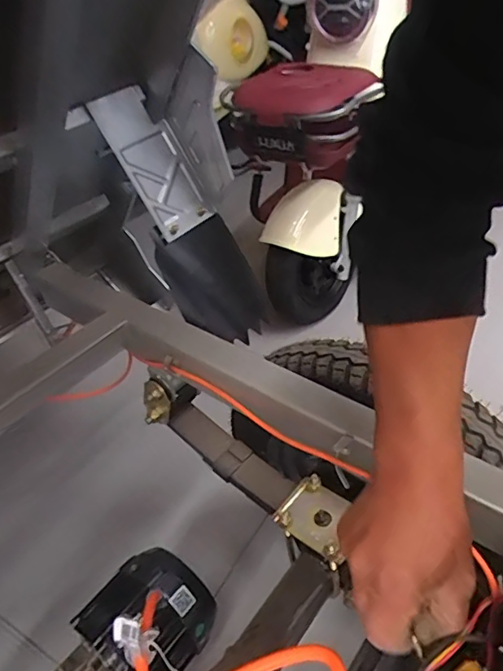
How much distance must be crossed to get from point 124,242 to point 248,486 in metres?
0.600

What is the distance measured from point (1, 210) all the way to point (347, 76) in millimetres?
772

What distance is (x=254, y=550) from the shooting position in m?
1.013

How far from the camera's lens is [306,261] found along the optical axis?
141.8 cm

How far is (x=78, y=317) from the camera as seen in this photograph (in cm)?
83.5

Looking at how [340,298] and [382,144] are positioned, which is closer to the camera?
[382,144]

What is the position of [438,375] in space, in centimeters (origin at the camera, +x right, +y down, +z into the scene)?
(12.8, 2.8, 36.9)

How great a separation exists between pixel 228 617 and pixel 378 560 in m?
0.697

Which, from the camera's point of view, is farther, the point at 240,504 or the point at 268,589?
the point at 240,504

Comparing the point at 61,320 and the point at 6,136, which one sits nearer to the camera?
the point at 6,136

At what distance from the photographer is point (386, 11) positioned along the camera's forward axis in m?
1.362

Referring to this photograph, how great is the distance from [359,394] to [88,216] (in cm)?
64.7

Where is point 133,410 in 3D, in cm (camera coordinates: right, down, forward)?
(-30.4, 19.4, 138.9)

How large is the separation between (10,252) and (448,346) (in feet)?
2.633

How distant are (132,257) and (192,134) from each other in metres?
0.437

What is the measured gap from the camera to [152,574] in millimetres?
672

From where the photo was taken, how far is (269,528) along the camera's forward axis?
1.034 meters

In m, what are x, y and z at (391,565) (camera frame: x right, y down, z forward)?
(0.089, 0.147, 0.344)

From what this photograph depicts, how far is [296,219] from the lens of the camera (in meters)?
1.358

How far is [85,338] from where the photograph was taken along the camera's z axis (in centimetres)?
67.8

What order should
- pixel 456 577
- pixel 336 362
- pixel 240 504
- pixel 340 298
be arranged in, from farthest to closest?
pixel 340 298, pixel 240 504, pixel 336 362, pixel 456 577

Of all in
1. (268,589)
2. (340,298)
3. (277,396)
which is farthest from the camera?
(340,298)

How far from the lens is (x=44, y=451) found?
125.5 cm
